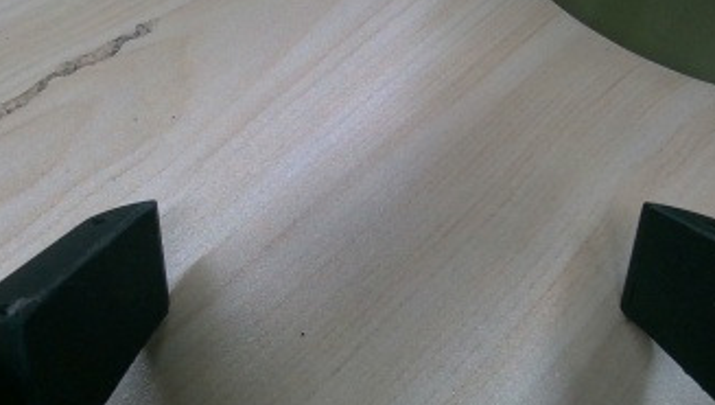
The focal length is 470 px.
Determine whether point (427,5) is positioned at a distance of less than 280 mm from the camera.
yes
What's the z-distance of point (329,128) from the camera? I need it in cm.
11.3 cm
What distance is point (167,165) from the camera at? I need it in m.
0.108 m
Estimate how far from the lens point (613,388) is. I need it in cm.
9.0 cm
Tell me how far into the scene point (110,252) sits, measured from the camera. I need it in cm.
6.6 cm
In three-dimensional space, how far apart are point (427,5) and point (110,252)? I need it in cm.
10.5 cm
